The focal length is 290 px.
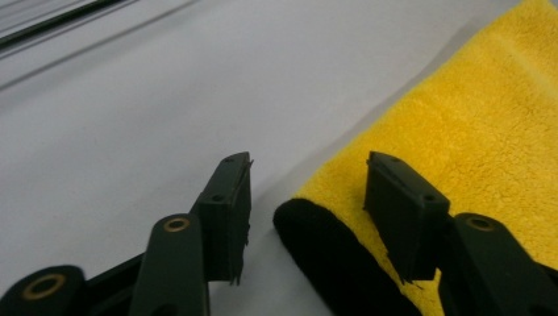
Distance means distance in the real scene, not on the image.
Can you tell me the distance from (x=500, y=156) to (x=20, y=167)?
21.5 centimetres

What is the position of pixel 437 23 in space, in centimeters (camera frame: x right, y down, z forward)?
(10.6, -9.1, 19.0)

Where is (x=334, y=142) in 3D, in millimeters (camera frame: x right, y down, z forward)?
(27, -8, 141)

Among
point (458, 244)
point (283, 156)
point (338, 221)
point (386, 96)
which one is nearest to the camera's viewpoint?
point (458, 244)

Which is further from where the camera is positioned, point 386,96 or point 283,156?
point 386,96

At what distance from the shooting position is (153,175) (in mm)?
125

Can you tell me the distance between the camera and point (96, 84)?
14.3 centimetres

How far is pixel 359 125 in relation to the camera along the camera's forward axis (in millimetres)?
146

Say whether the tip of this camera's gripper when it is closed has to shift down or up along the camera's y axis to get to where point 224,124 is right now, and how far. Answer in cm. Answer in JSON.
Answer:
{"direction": "up", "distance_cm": 2.4}

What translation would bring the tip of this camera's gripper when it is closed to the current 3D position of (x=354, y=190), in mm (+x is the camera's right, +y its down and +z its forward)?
(21, 6, 2)

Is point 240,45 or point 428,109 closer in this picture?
point 428,109

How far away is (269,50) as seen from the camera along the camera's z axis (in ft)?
0.539

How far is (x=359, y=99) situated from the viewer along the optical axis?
0.505ft

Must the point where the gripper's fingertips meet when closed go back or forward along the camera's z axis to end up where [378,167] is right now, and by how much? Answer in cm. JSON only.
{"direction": "back", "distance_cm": 2.2}

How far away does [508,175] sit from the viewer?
13.0 cm

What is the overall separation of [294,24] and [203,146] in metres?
0.099

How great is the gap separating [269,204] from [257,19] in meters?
0.118

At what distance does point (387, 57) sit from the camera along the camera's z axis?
6.72 inches

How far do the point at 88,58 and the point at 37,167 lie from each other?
2.51 inches

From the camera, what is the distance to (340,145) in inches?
5.51

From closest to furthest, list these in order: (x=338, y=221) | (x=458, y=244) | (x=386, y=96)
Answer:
(x=458, y=244) → (x=338, y=221) → (x=386, y=96)

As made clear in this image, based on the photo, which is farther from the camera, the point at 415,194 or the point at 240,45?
the point at 240,45

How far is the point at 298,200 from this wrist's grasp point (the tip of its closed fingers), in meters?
0.014

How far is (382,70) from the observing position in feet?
0.542

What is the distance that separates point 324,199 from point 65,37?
0.164 metres

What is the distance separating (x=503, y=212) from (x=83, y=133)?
19.1cm

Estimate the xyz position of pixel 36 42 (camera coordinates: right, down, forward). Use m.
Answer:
(-0.130, -0.062, 0.152)
